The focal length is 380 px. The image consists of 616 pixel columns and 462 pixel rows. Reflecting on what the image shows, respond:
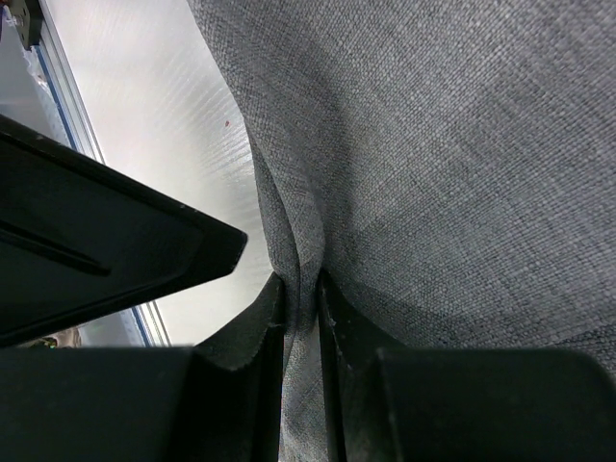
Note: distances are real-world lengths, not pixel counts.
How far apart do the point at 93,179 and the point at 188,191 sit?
0.433 feet

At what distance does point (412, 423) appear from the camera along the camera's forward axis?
0.103 feet

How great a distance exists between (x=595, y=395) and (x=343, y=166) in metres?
0.102

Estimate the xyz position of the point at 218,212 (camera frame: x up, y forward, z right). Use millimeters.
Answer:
(11, 204, -48)

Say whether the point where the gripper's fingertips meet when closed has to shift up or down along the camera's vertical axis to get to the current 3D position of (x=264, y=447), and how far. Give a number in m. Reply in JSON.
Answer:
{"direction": "down", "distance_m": 0.020}

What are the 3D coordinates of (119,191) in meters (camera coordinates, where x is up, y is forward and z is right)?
(0.010, 0.095, -0.047)

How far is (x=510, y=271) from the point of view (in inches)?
3.62

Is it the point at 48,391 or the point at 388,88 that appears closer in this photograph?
the point at 48,391

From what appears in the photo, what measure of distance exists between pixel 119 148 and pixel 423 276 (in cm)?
26.6

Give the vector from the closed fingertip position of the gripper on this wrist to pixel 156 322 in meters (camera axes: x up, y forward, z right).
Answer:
(-0.064, 0.201, -0.138)

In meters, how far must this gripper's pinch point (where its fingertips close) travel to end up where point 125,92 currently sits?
0.193

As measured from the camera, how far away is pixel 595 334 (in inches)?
3.24

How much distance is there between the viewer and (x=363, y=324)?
9.5cm

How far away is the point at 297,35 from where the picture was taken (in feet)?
0.386

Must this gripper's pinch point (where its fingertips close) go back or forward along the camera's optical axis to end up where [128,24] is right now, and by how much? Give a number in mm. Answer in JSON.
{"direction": "forward", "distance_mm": 66}

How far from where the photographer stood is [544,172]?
82 millimetres

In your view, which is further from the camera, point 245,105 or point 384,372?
point 245,105

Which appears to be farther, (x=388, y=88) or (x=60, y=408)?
(x=388, y=88)

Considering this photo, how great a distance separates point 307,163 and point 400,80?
43 millimetres

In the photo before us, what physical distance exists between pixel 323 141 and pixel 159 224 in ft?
0.198

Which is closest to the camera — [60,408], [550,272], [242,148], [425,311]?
[60,408]

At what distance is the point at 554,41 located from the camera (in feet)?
0.240

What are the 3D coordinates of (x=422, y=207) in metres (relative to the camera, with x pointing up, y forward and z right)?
(0.007, 0.106, 0.033)

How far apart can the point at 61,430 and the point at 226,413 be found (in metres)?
0.023

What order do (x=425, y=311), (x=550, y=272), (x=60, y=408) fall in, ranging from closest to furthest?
(x=60, y=408)
(x=550, y=272)
(x=425, y=311)

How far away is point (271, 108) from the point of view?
0.125 m

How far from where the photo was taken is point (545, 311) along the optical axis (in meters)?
0.088
